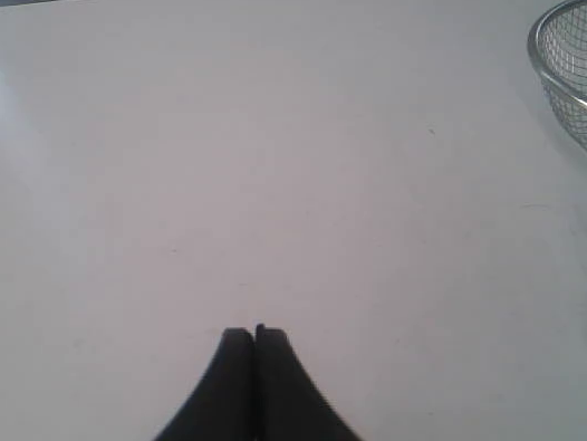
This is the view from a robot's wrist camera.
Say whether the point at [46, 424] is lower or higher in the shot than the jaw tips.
The point at [46, 424] is lower in the shot.
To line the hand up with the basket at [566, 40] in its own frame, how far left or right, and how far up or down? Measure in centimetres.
Go 22.8cm right and 5.4cm up.
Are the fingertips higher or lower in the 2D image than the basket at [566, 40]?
The fingertips are lower in the 2D image.
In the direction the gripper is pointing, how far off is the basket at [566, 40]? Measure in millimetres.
Approx. 318mm.
